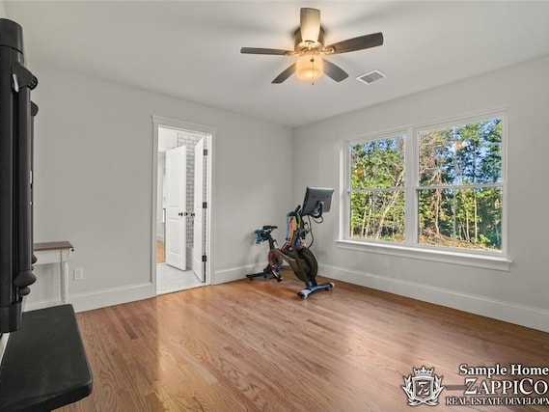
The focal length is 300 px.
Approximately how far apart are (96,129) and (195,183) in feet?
5.52

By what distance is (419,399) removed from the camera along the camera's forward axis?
1842mm

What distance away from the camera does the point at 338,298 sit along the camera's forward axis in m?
3.68

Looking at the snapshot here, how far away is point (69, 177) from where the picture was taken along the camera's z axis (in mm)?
3084

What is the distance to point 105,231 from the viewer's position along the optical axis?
3.32m

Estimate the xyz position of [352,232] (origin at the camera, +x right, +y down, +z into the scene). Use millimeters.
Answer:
(1203, 400, 4561)

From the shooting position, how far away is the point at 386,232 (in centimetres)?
415

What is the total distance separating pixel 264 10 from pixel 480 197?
297 centimetres

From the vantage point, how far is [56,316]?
133cm

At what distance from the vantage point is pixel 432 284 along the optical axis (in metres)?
3.56

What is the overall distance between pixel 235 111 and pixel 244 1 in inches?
94.6

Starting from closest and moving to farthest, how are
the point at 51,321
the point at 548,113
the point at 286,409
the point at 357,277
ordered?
the point at 51,321
the point at 286,409
the point at 548,113
the point at 357,277

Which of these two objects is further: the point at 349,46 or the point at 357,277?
the point at 357,277

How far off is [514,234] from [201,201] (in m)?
3.83

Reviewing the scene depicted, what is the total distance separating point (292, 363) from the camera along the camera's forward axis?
2195 millimetres

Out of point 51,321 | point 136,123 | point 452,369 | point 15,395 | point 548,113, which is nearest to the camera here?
point 15,395

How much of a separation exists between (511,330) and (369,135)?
2778mm

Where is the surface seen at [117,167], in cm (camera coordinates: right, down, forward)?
(-182, -45, 339)

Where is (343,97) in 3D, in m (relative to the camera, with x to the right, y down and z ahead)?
(0.89, -1.41, 3.85)

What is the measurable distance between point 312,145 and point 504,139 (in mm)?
2619

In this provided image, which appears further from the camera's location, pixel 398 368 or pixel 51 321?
pixel 398 368

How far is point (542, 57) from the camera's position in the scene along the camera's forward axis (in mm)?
2813

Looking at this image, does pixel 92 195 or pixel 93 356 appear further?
pixel 92 195
